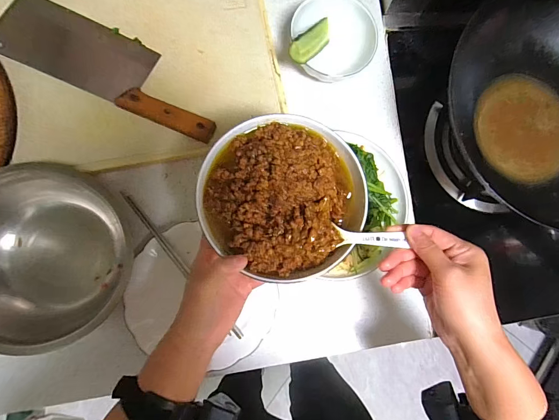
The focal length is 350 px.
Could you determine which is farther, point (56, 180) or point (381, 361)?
point (381, 361)

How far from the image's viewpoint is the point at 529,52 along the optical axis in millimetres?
457

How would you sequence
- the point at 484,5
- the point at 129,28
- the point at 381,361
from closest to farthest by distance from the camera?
the point at 484,5 < the point at 129,28 < the point at 381,361

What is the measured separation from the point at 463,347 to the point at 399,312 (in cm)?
20.0

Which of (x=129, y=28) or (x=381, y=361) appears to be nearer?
(x=129, y=28)

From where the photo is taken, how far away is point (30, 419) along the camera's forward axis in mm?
1187

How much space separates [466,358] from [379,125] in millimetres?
355

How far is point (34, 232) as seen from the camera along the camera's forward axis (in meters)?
0.474

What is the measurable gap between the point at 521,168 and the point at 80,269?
0.610 m

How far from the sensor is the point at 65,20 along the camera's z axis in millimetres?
490

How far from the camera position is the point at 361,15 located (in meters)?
0.488

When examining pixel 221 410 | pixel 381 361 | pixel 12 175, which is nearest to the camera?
pixel 221 410

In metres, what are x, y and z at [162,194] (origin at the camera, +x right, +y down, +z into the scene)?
(-0.157, -0.021, 0.487)

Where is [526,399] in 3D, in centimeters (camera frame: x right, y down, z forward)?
(19.0, 14.5, 24.8)

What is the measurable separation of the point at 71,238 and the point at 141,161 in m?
0.134

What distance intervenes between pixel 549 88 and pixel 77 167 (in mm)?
655

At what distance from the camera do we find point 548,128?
456 millimetres

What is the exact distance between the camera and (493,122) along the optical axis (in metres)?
0.457

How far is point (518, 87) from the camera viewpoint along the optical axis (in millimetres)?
462

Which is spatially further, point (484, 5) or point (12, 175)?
point (12, 175)

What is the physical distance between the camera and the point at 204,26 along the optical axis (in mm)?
496

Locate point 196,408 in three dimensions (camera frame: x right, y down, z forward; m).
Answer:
(-0.075, 0.181, 0.321)

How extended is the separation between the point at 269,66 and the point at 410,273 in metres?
0.352
